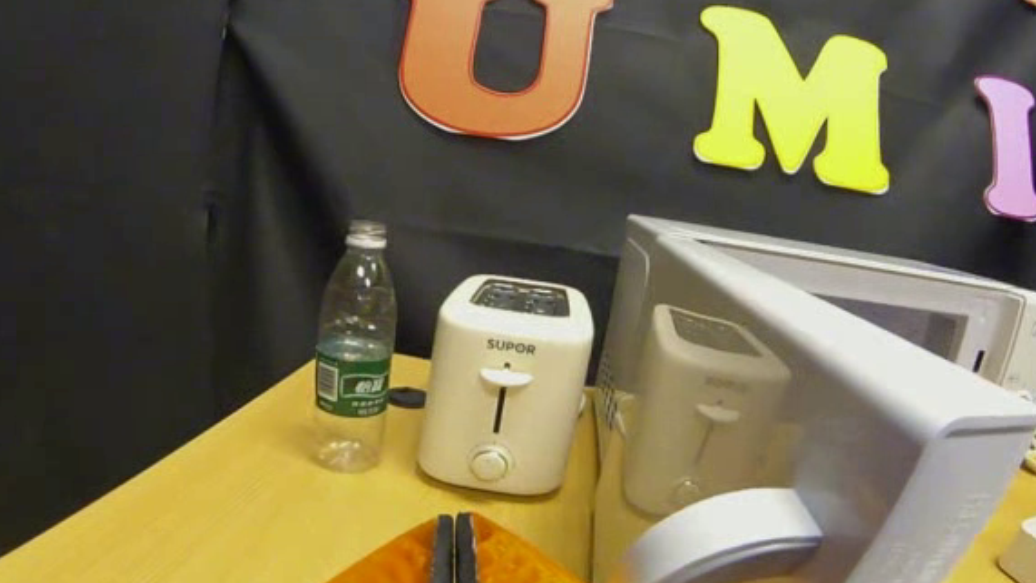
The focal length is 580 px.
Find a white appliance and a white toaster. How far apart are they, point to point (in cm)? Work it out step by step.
White appliance: pixel (782, 573), depth ~ 10.1 cm
White toaster: pixel (518, 324), depth ~ 39.9 cm
Difference across the image ~ 5.1 cm
Depth difference = 39.9 - 10.1 = 29.8 cm
Total distance = sqrt(difference across the image**2 + depth difference**2) = sqrt(5.1**2 + 29.8**2) = 30.2 cm
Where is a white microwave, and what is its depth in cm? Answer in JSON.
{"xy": [960, 315], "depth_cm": 33.8}
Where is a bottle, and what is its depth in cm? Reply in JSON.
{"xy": [356, 306], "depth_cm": 41.3}
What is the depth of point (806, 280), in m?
0.354
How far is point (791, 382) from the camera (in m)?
0.134
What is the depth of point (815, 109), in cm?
73.6
